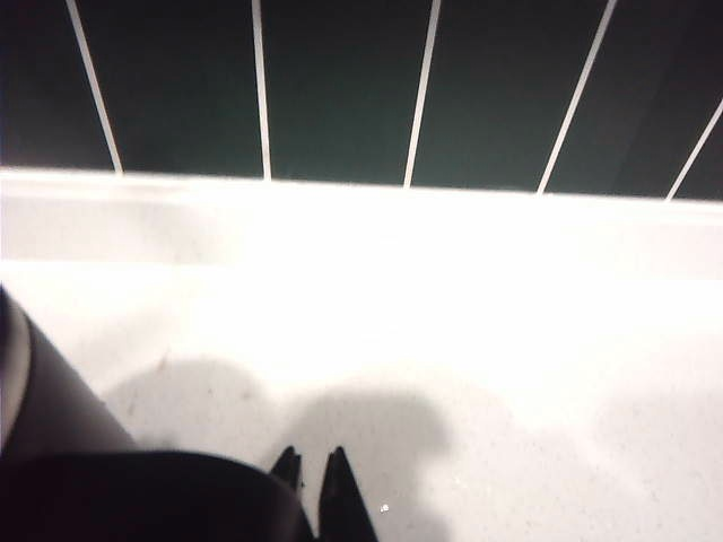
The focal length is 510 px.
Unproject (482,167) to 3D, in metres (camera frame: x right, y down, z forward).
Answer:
(0.060, -0.053, 0.270)

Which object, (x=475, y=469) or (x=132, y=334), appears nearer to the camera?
(x=475, y=469)

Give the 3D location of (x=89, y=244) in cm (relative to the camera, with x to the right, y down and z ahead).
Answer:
(-15.7, -1.4, 29.1)

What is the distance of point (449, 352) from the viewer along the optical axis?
0.926ft

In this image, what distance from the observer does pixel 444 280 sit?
0.321m

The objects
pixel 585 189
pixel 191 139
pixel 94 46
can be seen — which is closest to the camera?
pixel 94 46

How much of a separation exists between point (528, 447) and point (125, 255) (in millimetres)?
241

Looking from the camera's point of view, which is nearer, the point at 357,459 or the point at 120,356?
the point at 357,459

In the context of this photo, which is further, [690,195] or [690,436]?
[690,195]

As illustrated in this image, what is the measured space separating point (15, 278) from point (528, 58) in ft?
0.975

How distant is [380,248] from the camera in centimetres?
30.2

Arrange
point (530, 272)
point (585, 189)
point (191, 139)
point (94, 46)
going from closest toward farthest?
point (94, 46) < point (191, 139) < point (585, 189) < point (530, 272)

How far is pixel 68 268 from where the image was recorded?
30.0 cm

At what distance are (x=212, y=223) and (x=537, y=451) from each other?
0.204m

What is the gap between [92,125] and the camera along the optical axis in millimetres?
248

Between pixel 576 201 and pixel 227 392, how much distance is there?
0.213m

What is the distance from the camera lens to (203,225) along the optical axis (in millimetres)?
285

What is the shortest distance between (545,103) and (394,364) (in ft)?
0.492

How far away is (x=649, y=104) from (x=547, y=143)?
5.0 centimetres

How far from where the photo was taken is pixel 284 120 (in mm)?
249

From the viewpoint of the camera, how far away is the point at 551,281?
0.326m

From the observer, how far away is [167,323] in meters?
0.280

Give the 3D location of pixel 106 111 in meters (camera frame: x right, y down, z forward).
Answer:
(-0.123, -0.074, 0.243)
